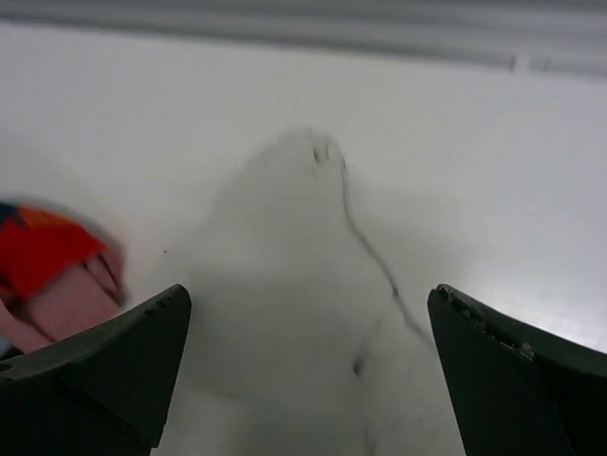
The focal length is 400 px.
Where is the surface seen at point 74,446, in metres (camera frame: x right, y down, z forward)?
(-0.044, 0.042, 0.077)

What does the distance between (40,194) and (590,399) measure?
1.486 feet

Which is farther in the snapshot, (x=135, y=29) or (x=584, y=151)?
(x=135, y=29)

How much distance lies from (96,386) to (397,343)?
0.793ft

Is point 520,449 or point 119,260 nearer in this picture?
point 520,449

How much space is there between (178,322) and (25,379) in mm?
68

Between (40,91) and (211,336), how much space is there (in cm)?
31.1

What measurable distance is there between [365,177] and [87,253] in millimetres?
230

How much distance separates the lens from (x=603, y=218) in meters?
0.271

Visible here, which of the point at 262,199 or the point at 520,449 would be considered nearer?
the point at 520,449

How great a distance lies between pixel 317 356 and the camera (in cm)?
30.5

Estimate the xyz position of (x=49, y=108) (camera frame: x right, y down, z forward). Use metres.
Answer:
(-0.256, -0.121, 0.405)

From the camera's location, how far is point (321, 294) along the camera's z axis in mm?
313

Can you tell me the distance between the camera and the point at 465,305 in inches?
4.58

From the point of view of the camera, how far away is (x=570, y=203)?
0.278 meters

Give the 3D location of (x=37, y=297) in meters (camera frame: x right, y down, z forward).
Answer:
(-0.200, 0.052, 0.301)

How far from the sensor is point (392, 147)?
314 millimetres

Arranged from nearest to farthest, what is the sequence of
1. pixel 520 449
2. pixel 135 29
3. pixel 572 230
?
pixel 520 449 < pixel 572 230 < pixel 135 29

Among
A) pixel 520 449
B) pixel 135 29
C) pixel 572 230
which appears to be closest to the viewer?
pixel 520 449

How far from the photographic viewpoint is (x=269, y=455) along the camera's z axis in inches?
11.88

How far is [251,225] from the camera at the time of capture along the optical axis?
335mm

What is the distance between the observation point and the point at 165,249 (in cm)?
35.0

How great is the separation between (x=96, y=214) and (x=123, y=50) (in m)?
0.165
